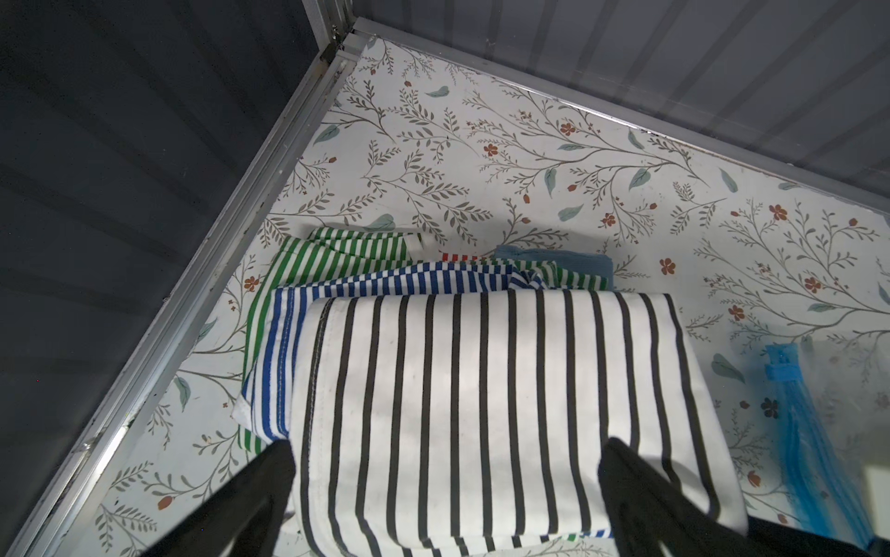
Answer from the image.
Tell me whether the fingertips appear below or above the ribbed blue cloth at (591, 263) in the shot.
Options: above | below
below
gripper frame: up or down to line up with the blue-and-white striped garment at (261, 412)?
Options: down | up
down
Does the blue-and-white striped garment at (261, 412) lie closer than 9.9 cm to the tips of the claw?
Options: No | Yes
No
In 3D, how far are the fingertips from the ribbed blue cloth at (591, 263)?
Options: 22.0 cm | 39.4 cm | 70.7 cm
22.0 cm
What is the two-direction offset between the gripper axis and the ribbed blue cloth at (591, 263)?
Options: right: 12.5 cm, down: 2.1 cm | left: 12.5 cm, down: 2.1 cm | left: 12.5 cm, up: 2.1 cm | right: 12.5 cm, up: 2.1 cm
right: 12.5 cm, down: 2.1 cm
